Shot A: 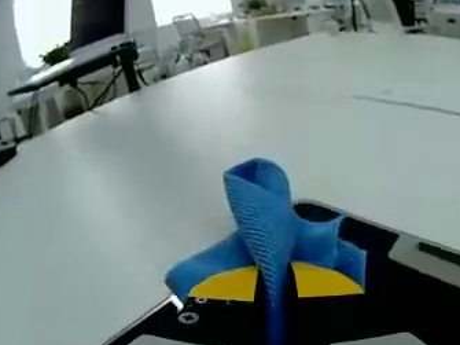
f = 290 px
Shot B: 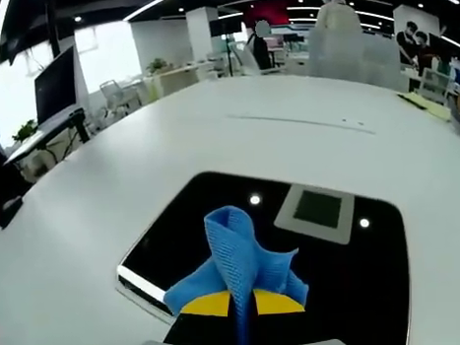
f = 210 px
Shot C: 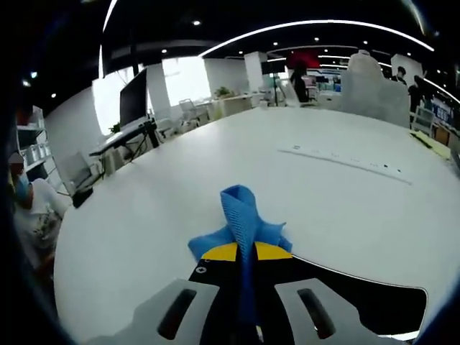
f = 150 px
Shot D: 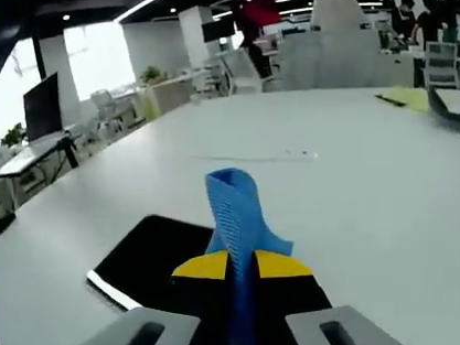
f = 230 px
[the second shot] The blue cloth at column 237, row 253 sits 0.114m from the camera.
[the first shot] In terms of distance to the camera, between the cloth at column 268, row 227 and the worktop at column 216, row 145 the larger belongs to the worktop.
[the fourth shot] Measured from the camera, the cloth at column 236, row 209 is 0.129m away.
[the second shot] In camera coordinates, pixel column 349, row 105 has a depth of 0.437m.
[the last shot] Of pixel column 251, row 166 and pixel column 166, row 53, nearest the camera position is pixel column 251, row 166.
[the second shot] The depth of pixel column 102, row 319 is 0.113m.
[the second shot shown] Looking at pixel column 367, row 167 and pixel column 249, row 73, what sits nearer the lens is pixel column 367, row 167.
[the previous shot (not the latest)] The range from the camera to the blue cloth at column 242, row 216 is 0.126m.
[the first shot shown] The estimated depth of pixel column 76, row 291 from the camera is 0.154m.
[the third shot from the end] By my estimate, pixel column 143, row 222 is 0.203m from the camera.
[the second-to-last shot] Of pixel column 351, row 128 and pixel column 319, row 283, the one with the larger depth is pixel column 351, row 128.
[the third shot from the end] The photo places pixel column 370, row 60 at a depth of 0.706m.
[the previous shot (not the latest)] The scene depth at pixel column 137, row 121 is 0.528m.
